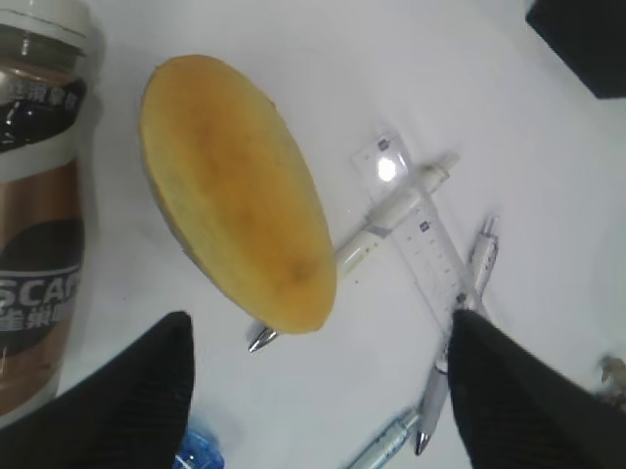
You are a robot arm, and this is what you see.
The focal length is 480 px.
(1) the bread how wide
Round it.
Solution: Around 6 centimeters, I'd say.
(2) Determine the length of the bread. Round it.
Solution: I'd put the bread at 11 centimeters.
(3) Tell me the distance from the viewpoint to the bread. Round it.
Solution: Approximately 17 centimeters.
